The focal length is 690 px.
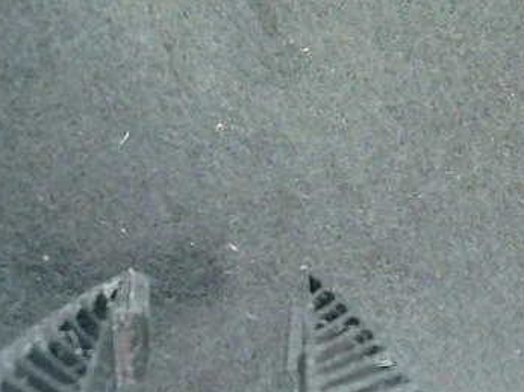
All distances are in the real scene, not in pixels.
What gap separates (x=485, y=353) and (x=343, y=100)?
67 millimetres

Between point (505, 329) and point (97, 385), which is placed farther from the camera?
point (505, 329)

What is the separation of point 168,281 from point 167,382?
0.021 meters

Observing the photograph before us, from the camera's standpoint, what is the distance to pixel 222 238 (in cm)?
15.0

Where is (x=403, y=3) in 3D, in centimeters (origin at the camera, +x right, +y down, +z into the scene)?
(3.5, -4.8, 17.5)

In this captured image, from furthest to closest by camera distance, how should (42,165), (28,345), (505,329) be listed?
1. (505,329)
2. (42,165)
3. (28,345)

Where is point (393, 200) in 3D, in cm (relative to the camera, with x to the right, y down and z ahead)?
(3.0, 0.1, 16.6)

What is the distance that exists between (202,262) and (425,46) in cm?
7.9

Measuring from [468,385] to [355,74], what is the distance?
76mm

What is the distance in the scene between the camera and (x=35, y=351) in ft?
0.328

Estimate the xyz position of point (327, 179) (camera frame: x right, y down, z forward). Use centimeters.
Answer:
(1.5, -0.4, 16.1)

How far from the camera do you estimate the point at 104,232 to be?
0.140m

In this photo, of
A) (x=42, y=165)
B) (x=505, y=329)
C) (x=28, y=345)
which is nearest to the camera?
(x=28, y=345)

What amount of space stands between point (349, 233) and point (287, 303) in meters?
0.022

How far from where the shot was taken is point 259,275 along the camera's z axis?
152 mm

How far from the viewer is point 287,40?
162 millimetres

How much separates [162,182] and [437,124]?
0.230ft

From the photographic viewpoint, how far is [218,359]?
14.6cm

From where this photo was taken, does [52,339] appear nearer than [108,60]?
Yes

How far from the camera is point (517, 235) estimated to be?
0.177 m

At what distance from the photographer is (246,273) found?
15.1 centimetres

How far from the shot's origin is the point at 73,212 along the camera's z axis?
139 millimetres

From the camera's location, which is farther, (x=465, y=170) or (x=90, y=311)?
(x=465, y=170)
